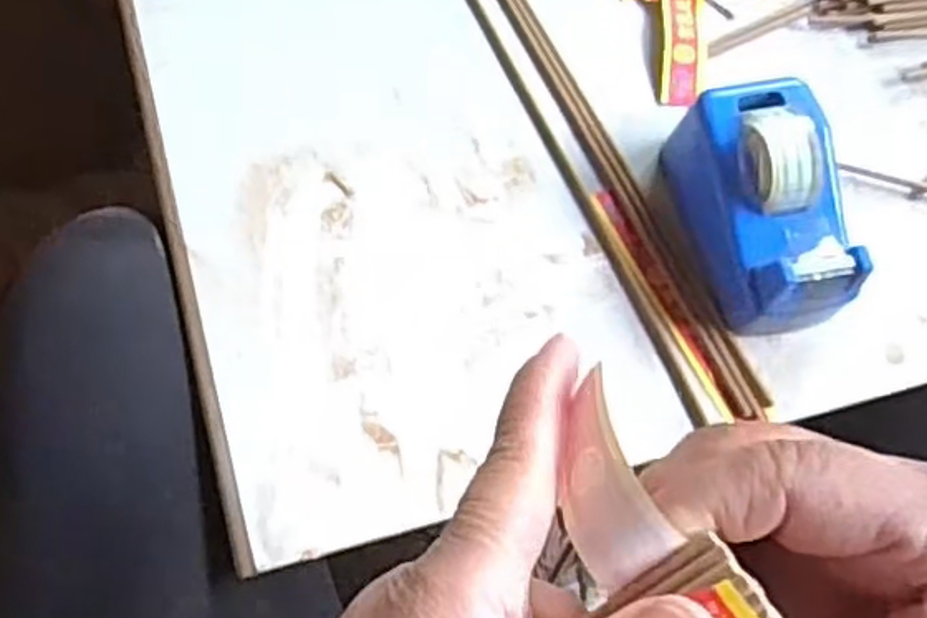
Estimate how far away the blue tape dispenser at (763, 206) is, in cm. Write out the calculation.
Edge pixels: (720, 87), (799, 330)
True size ≈ 11.0 cm
Size in pixels = √((799 − 720)² + (330 − 87)²) = 256 px
Focal length ≈ 940 px
Depth = focal length × true size ÷ size in pixels = 940 × 11.0 ÷ 256 = 40.4 cm
